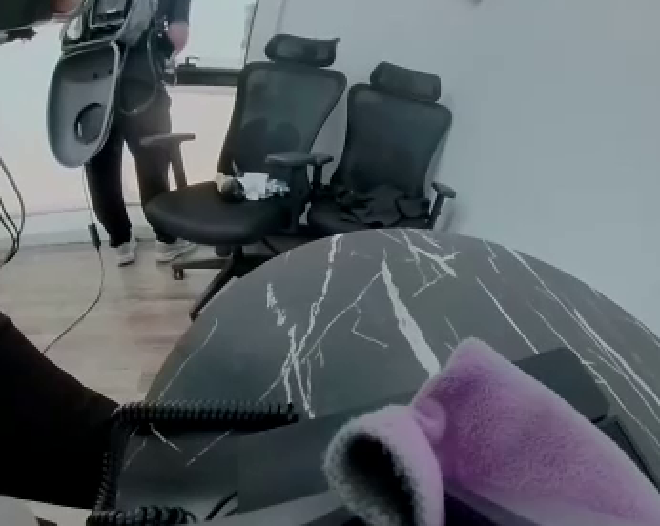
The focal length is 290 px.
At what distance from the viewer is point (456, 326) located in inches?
10.92

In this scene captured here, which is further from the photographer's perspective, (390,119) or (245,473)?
(390,119)

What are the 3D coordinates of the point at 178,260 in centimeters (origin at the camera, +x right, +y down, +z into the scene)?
(-77.7, -3.9, 151.8)

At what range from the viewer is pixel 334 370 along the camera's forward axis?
21.5 cm

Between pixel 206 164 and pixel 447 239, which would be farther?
pixel 206 164

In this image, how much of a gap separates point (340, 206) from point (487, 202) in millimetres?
610

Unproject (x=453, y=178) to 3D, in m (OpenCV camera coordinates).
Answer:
(0.579, -0.444, 1.364)

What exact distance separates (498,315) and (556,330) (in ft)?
0.305

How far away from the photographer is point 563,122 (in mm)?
705

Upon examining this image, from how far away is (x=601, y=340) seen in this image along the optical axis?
28.7cm

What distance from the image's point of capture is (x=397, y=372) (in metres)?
0.218

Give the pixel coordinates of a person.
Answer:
(174,2)

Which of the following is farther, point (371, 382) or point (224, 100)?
point (224, 100)

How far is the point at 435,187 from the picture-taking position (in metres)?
1.219

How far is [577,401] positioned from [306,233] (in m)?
1.222

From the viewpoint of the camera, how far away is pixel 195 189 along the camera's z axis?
127.4cm

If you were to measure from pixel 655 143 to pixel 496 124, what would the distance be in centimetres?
69.4

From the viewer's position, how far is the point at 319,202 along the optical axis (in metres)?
1.302
